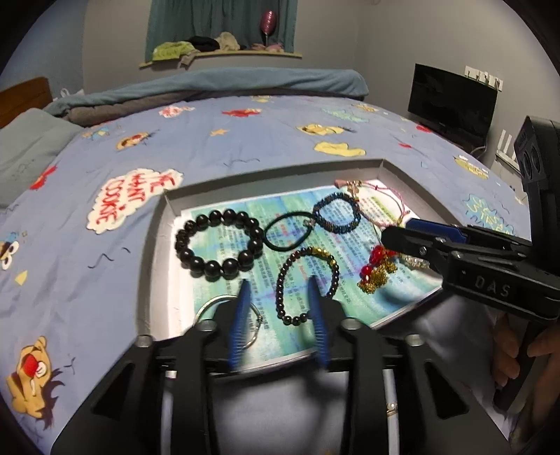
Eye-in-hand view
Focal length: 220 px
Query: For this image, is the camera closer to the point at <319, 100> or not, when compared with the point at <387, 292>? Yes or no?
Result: no
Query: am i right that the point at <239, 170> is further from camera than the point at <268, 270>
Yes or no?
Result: yes
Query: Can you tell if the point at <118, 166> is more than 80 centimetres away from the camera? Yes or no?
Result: no
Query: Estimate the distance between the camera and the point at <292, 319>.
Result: ~14.5 centimetres
